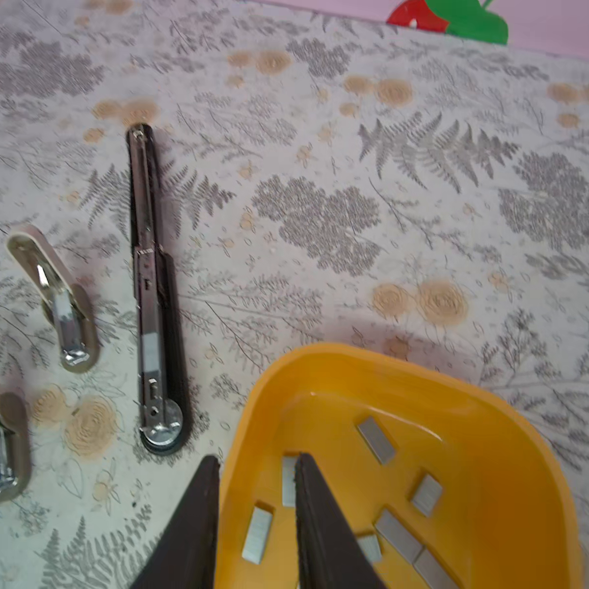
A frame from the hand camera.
The approach depth from the fingertips to the yellow tray located at <500, 530> is about 4.6 cm.
The in-plane displacement between the gripper axis and the yellow tray located at <500, 530> amounts to 14.0 cm to the right and 11.4 cm down.
